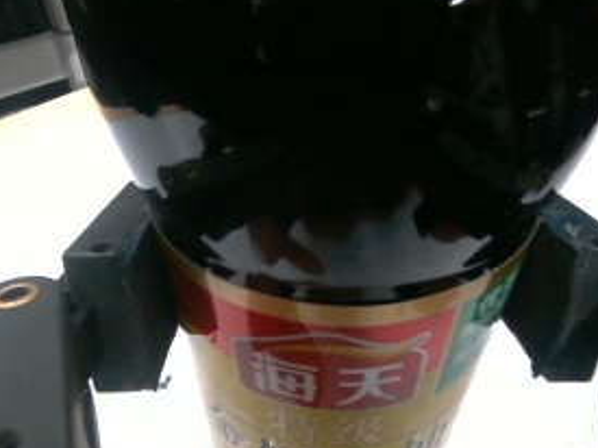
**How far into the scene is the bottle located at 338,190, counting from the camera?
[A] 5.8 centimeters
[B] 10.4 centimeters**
A

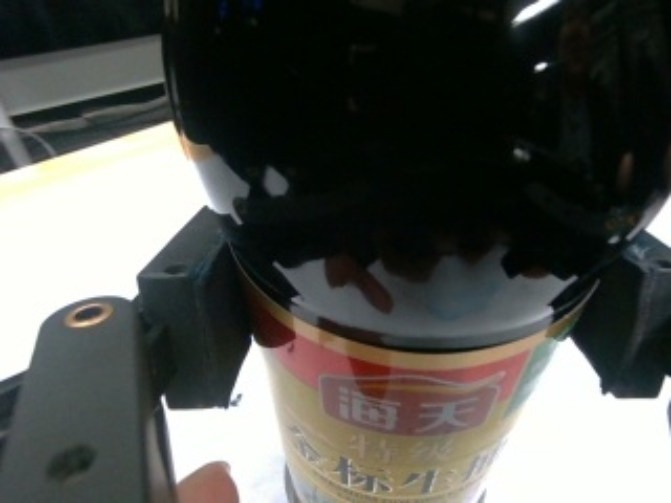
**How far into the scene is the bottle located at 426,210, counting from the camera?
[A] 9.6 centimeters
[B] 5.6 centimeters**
B

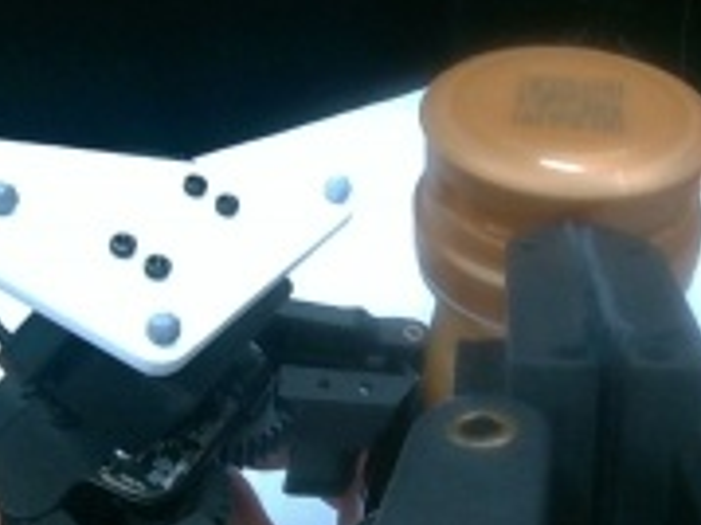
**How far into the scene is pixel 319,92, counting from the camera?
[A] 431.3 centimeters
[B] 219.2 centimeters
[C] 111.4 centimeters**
C

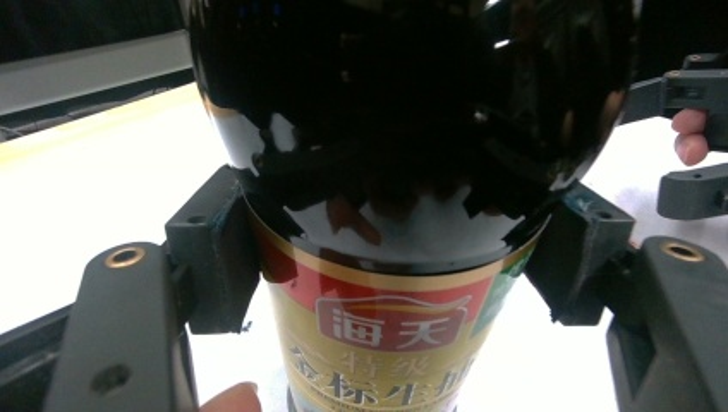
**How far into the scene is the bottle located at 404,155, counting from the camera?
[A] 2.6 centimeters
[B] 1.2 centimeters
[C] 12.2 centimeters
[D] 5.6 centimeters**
D

